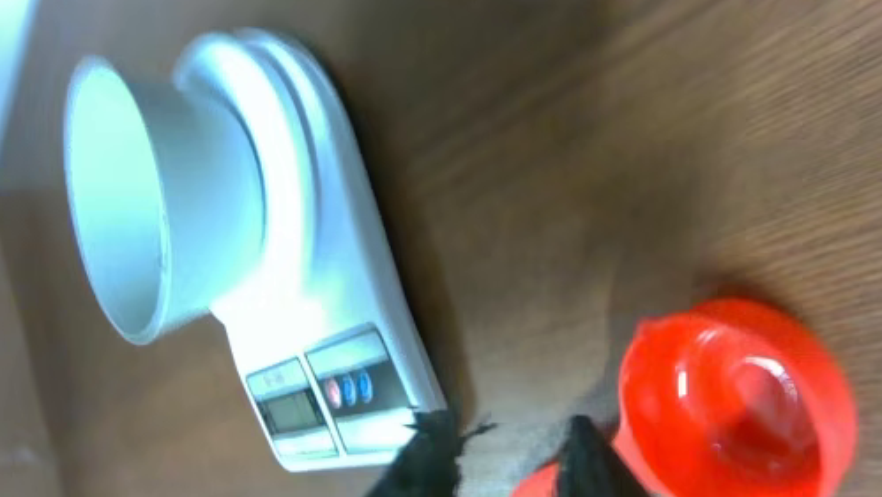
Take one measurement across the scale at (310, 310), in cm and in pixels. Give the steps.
Physical size ≈ 22.0 cm
Edges: (175, 72), (310, 468)
Size in the image = √((310 - 175)² + (468 - 72)²) = 418 px
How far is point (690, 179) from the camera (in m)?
0.171
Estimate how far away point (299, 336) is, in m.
0.284
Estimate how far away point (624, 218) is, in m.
0.186
